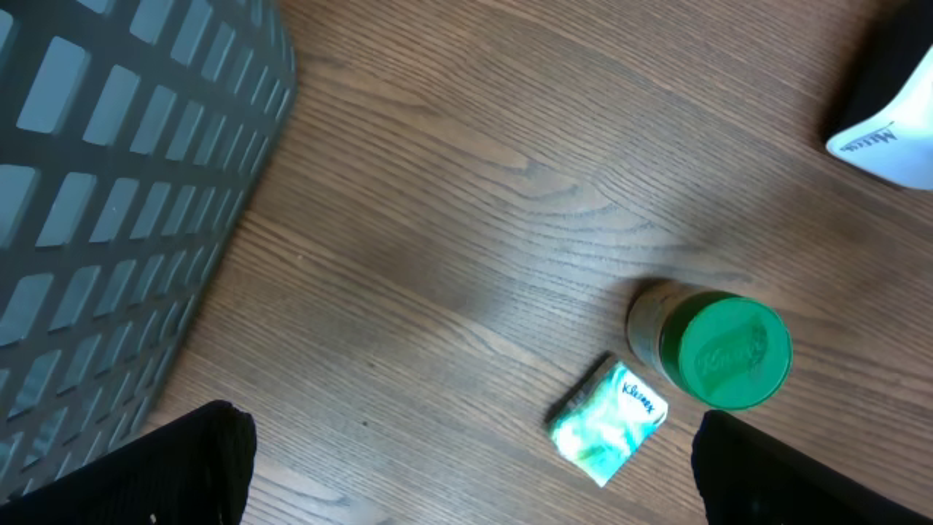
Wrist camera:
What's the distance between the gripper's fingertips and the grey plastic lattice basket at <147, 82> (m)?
0.159 metres

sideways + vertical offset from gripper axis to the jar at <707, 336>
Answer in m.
right by 0.134 metres, then down by 0.080 metres

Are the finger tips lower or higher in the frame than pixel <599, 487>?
higher

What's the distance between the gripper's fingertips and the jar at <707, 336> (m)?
0.215 metres

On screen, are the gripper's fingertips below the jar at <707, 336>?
yes

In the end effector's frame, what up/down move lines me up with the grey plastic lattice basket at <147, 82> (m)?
up by 0.057 metres

